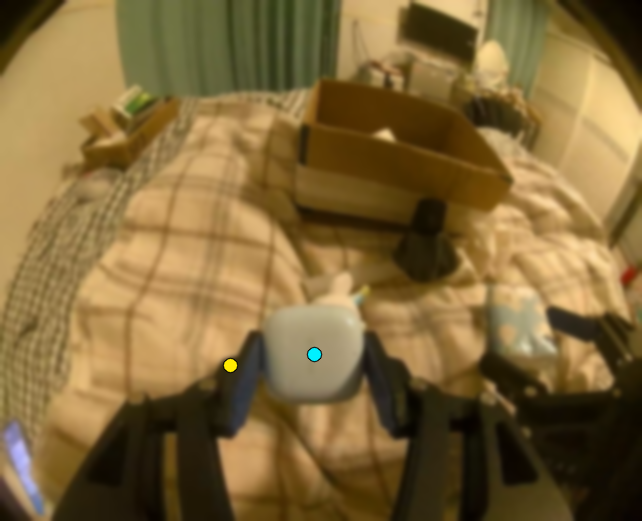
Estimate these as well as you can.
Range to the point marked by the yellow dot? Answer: 9.0 cm
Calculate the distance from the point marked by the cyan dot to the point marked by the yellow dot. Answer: 3.6 cm
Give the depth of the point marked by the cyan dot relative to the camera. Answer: 10.2 cm
